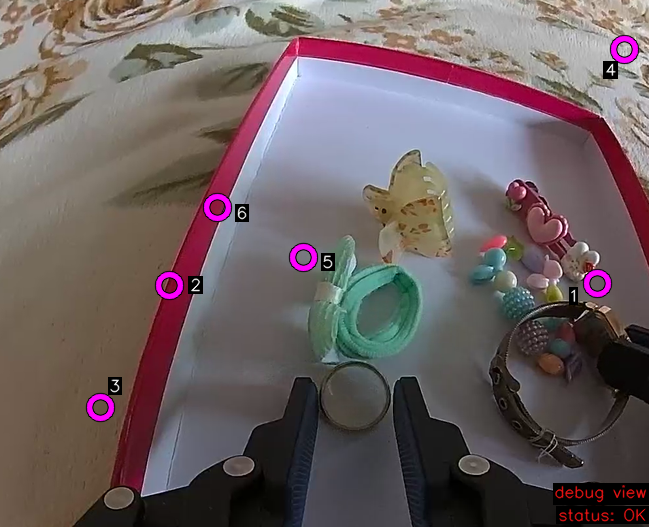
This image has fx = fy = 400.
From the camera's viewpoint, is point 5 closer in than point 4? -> yes
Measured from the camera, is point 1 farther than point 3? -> yes
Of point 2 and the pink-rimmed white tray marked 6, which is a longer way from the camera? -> the pink-rimmed white tray marked 6
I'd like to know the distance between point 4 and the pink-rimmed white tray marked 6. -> roughly 51.3 cm
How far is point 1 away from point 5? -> roughly 14.0 cm
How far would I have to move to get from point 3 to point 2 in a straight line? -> roughly 5.8 cm
